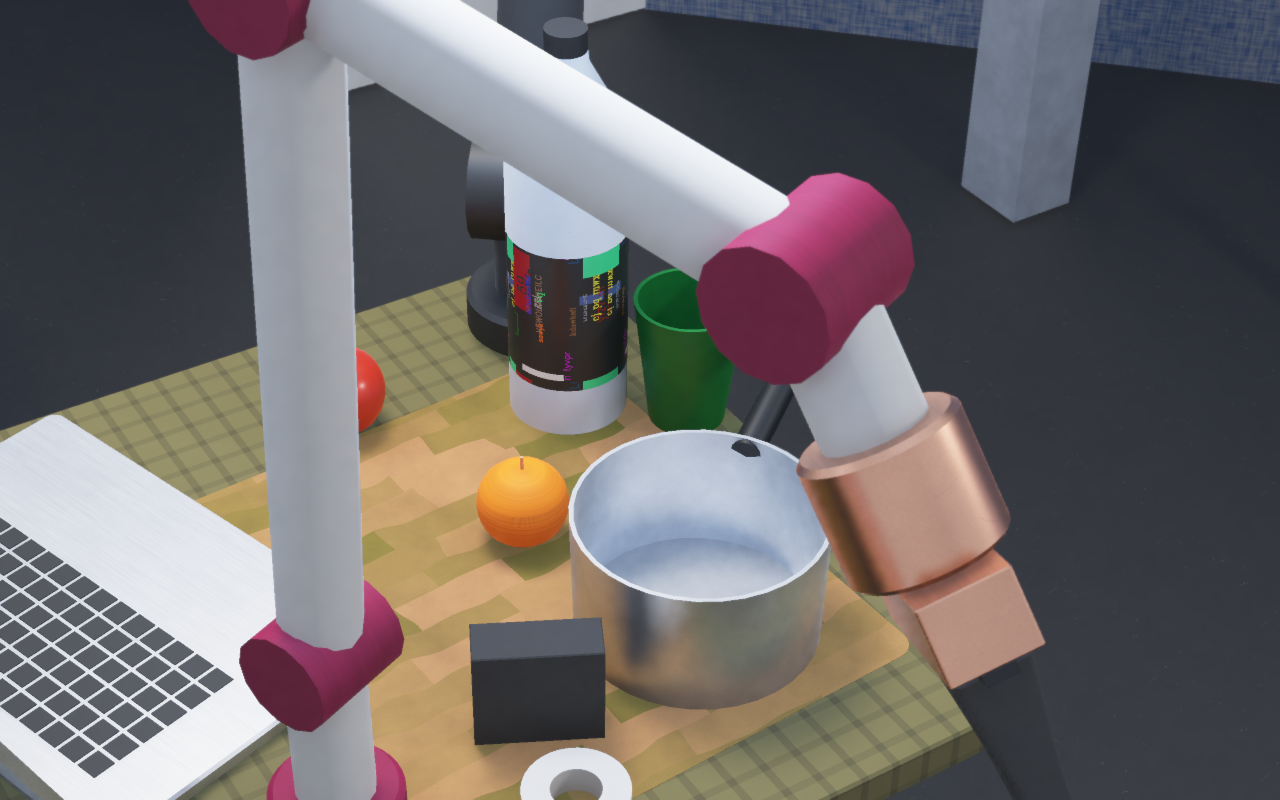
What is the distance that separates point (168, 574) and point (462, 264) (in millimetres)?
1859

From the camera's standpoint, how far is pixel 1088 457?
2933 mm

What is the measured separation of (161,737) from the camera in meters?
1.335

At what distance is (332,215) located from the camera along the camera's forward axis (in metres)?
1.005

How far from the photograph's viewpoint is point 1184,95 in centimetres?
373.1

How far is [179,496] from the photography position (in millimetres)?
1519

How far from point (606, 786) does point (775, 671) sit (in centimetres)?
14.5

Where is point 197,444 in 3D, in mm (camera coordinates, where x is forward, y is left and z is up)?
(1585, 323, -33)

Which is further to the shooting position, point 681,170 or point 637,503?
point 637,503

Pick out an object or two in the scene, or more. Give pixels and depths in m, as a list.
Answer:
- pot (701,547): 1.496 m
- bottle (564,291): 1.523 m

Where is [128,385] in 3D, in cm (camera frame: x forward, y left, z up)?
(303.1, 71.5, 2.0)

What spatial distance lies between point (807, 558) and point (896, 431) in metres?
0.586

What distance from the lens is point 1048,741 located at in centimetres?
89.2

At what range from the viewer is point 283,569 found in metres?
1.145

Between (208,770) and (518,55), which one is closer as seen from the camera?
(518,55)

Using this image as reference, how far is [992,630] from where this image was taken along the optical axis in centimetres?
86.0

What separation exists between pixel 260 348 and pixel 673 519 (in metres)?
0.490

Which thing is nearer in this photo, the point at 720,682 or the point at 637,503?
the point at 720,682
